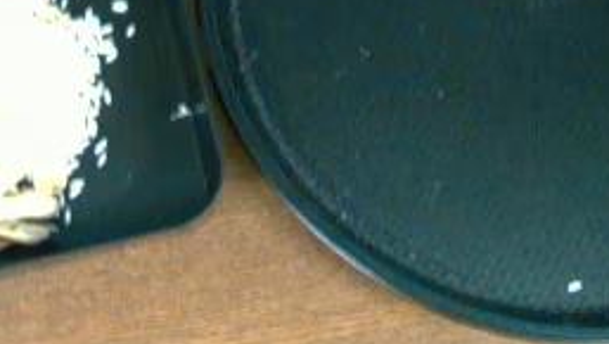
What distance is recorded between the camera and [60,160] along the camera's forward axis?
356 mm

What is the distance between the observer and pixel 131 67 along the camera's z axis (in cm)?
37.2

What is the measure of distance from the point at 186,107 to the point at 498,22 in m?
0.16

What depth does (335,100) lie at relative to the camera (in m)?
0.37

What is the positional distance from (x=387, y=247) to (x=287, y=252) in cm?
4.5

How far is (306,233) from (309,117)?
55mm

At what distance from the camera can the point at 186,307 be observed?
0.34 metres

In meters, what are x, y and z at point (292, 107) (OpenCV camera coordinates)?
(-0.005, -0.031, 0.369)

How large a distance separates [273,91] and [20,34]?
12.4cm

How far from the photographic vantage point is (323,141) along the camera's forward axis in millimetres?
365

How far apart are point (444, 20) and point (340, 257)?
0.13 meters

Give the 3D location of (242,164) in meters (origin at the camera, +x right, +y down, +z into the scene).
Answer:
(-0.029, -0.004, 0.365)

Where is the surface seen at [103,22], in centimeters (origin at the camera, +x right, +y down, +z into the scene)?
(-9.8, -7.4, 37.9)

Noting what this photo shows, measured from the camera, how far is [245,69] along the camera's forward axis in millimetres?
372

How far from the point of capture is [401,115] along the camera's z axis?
37.0 centimetres

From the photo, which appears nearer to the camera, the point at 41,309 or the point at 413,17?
the point at 41,309

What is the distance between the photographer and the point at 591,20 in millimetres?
389

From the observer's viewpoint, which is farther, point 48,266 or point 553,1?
point 553,1

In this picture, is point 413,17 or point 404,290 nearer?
point 404,290

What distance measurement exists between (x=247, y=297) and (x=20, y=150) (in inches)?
4.82

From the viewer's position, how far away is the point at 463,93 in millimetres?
375
